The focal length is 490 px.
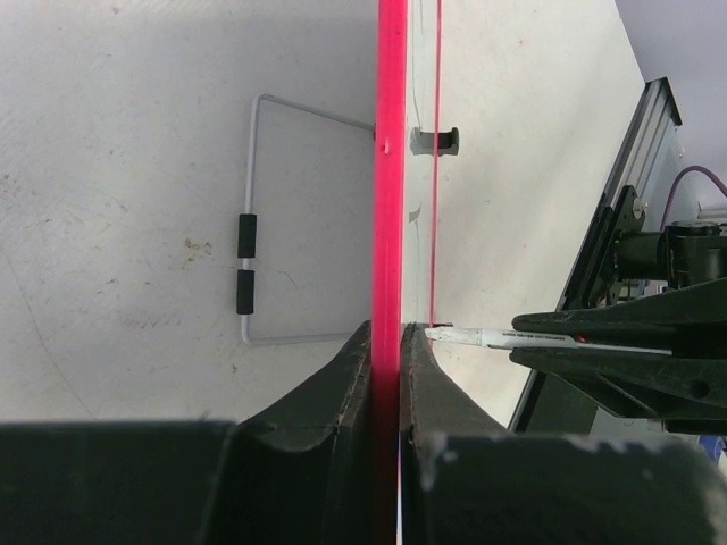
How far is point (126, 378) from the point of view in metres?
0.268

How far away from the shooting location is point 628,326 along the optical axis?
21.6 cm

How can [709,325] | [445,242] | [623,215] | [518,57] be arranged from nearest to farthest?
1. [709,325]
2. [445,242]
3. [518,57]
4. [623,215]

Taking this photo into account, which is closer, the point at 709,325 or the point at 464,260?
the point at 709,325

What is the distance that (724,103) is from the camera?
686 mm

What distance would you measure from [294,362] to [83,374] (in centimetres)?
12.1

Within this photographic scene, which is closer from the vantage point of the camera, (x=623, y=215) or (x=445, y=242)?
(x=445, y=242)

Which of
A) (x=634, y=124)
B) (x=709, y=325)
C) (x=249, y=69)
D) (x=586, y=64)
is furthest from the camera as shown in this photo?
(x=634, y=124)

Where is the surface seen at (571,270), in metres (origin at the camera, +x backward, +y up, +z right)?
(-0.559, 0.002, 0.246)

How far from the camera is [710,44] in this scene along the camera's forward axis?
2.075 feet

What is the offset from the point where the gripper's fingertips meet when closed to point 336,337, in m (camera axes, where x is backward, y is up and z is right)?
(-0.202, -0.027, -0.026)

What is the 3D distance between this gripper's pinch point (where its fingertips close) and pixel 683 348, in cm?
15.7

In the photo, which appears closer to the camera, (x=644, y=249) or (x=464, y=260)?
(x=464, y=260)

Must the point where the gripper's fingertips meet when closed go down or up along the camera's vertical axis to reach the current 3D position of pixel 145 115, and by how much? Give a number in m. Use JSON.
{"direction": "up", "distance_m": 0.102}

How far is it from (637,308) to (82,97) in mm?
285

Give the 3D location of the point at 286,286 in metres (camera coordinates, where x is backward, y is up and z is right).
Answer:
(-0.325, -0.009, -0.049)

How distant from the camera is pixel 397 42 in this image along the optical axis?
0.342 feet

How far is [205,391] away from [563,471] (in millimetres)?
288

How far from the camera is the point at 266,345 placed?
317mm

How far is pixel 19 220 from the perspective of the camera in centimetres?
23.9

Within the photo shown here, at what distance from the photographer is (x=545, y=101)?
512 millimetres

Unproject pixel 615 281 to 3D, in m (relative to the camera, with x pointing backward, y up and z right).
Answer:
(-0.609, -0.011, 0.327)

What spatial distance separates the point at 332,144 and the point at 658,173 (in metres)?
0.599

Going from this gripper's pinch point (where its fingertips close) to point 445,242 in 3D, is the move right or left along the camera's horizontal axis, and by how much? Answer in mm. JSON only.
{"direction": "right", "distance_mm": 63}

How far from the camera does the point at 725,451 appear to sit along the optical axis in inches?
38.42

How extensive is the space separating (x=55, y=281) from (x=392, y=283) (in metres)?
0.209

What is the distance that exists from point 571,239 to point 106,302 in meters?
0.480
